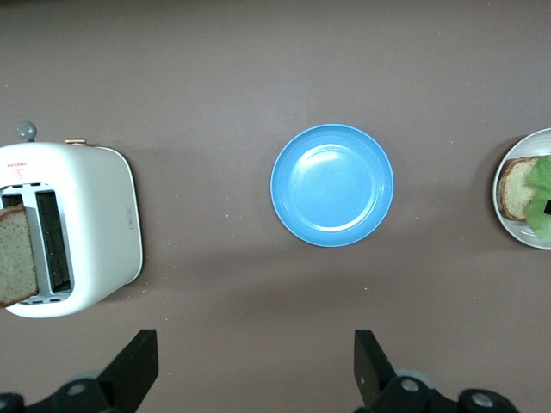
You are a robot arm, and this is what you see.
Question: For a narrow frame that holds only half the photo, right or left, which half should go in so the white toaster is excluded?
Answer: Right

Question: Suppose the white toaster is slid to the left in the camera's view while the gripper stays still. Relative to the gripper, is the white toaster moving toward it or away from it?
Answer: Away from it

